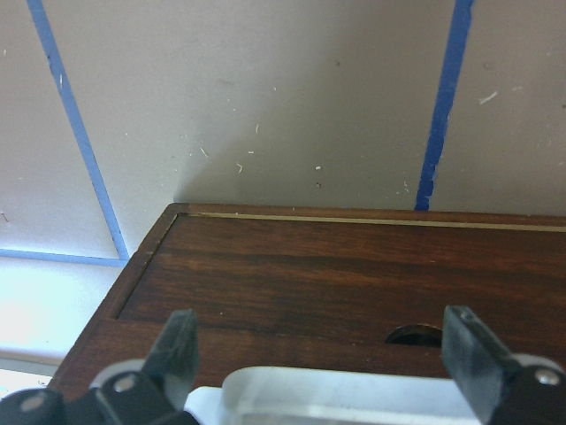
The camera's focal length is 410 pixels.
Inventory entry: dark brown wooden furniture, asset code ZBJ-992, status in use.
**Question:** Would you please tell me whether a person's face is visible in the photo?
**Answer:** No, there isn't one visible.

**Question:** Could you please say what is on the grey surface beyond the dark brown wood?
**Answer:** Strips of blue tape are on the grey surface.

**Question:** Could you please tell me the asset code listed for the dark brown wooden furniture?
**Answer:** The asset code listed is ZBJ-992.

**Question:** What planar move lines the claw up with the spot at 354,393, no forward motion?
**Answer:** right 15 millimeters, down 39 millimeters

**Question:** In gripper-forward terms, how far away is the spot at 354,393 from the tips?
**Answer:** roughly 6 millimeters

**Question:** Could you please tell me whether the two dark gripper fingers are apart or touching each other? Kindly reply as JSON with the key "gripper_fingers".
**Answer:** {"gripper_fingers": "apart"}

